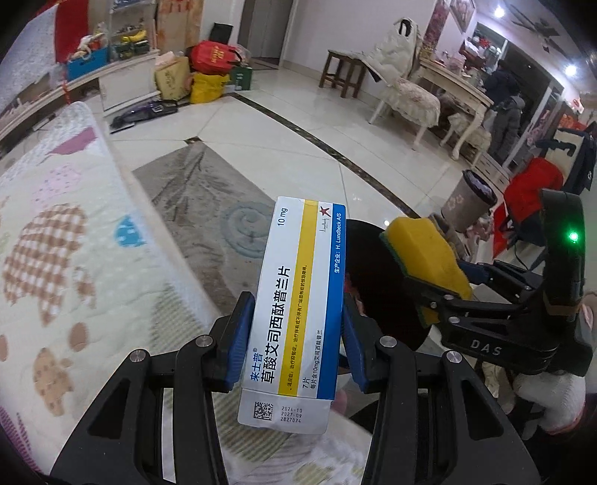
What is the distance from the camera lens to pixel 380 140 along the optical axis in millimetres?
1521

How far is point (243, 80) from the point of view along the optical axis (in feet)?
5.095

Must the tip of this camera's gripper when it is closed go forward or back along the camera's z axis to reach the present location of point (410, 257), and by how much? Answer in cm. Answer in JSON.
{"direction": "forward", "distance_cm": 4.4}

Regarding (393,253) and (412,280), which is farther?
(393,253)

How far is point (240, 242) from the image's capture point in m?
0.752

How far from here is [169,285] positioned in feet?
0.432

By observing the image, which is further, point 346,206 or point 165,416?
point 346,206

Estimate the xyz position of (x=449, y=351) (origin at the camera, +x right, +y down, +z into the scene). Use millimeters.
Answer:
(57, 40, 64)

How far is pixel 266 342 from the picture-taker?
0.095m

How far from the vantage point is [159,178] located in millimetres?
853

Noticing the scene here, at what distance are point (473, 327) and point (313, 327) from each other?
0.094 metres

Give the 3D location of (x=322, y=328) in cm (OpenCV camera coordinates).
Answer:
(1.2, 3.8, 10.0)

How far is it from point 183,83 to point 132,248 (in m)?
1.743

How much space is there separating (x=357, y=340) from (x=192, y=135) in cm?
133.6

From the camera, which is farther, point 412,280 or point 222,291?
point 222,291

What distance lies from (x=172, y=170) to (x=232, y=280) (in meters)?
0.618

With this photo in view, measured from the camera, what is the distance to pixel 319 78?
2.284m

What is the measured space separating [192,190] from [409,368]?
0.939m

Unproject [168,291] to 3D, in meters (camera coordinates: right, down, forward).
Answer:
(-0.081, 0.030, 0.129)

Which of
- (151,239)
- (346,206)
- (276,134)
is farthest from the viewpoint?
(276,134)

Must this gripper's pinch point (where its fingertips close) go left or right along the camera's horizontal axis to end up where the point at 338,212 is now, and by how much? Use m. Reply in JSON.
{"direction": "right", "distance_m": 0.026}

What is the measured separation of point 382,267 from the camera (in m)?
0.301

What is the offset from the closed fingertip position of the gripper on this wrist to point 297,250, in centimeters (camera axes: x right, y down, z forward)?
(0.1, -3.1, -1.3)

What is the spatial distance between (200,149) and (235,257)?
669 mm

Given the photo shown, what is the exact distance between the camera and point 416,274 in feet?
0.552

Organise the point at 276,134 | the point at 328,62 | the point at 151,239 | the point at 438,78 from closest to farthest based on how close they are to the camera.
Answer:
the point at 151,239
the point at 276,134
the point at 438,78
the point at 328,62

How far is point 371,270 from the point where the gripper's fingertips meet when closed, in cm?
21.1
